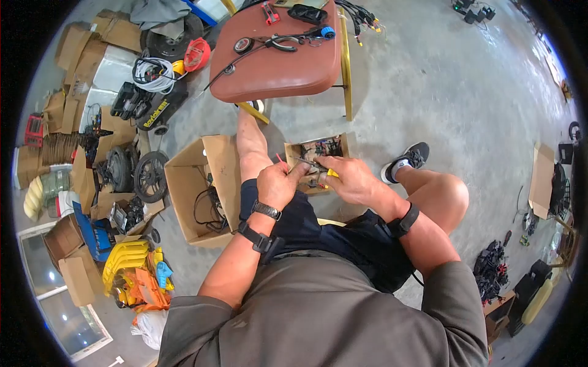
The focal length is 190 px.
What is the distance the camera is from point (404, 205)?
0.303 m

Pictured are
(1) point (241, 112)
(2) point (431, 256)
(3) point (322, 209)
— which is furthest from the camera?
(3) point (322, 209)

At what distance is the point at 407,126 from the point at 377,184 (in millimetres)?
574

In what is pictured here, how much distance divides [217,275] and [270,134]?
0.727 metres

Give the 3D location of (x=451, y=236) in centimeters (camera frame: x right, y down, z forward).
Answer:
(80.6, 26.3, 72.7)

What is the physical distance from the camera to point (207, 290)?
276mm

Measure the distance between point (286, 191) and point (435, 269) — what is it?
12.84 inches

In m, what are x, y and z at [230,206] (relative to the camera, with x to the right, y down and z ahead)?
(-0.258, 0.074, 0.680)

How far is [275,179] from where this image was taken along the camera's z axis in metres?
0.364

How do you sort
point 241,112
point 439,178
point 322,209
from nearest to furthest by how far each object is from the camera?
point 439,178
point 241,112
point 322,209

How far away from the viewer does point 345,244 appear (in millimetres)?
426

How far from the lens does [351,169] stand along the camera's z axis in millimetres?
326

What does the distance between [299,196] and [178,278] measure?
157.7 cm

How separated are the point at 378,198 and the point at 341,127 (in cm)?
56.3

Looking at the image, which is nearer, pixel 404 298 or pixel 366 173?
pixel 366 173

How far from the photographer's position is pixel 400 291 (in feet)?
2.634

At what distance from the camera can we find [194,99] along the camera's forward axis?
0.978 meters

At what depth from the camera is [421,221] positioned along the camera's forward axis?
0.289 meters

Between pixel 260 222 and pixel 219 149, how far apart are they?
1.576ft

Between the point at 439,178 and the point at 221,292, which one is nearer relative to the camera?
the point at 221,292

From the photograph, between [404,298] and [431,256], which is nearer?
[431,256]

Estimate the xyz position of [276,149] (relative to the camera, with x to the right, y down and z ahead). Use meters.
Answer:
(-0.109, -0.178, 0.888)

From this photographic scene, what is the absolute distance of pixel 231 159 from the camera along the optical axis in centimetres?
74.2
